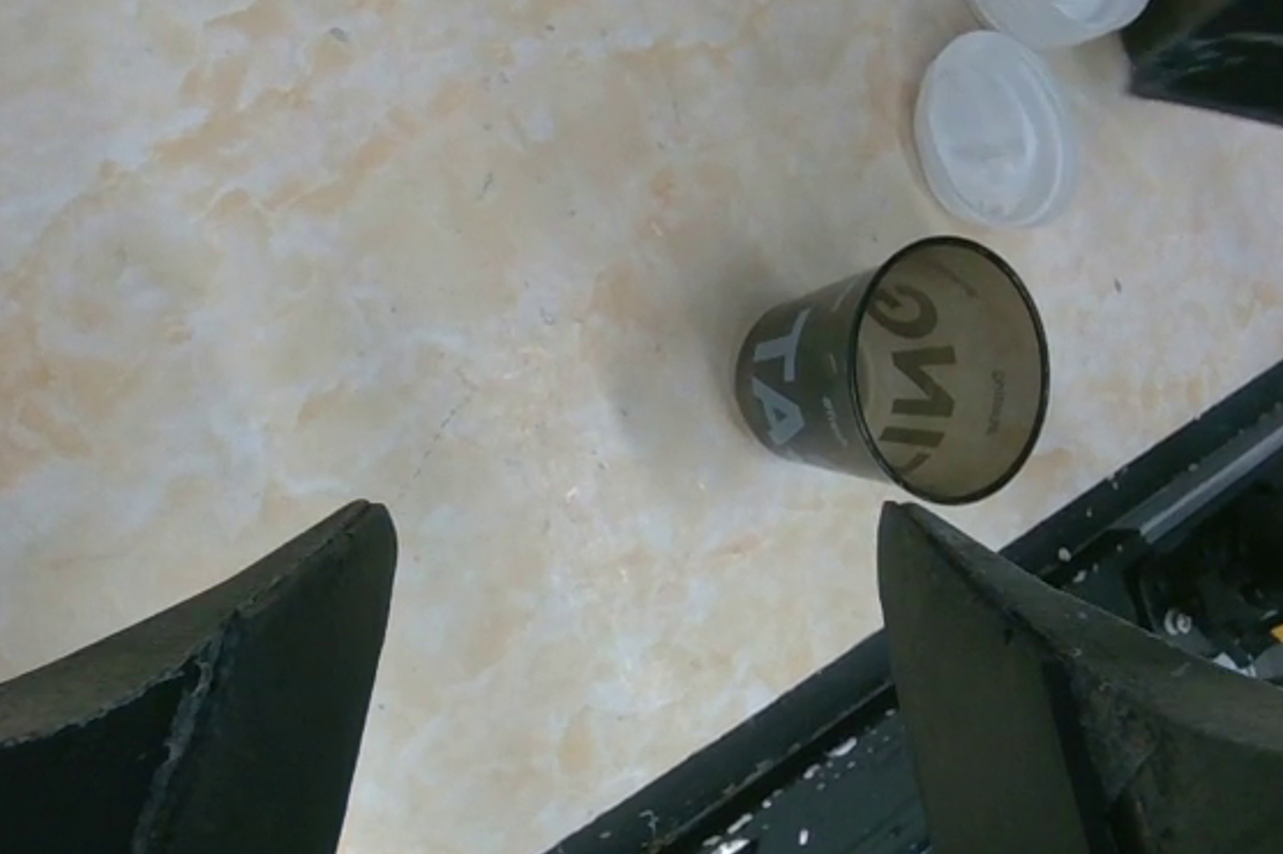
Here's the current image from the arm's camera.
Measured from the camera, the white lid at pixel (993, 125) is 467 mm away.
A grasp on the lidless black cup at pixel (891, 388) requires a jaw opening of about 103 mm.
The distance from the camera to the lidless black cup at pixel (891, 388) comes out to 382 mm.
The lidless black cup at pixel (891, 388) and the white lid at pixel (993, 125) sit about 167 mm from each other.
